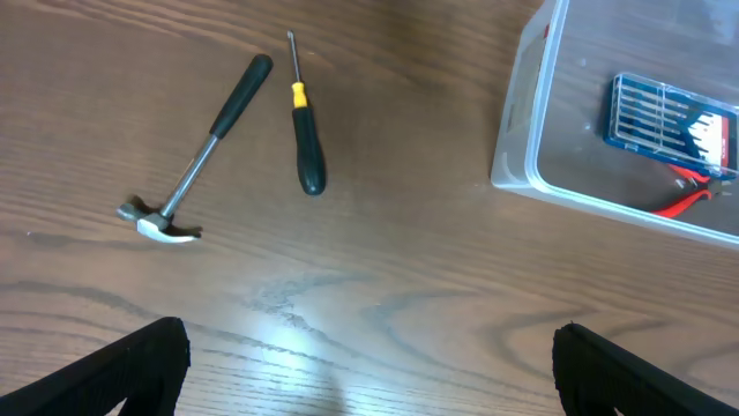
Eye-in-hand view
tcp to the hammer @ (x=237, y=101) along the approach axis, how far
26.4 cm
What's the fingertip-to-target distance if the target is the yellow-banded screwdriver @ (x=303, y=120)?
26.1 cm
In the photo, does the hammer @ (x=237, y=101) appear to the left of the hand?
yep
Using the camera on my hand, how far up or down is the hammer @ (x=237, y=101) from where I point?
up: 1.2 cm
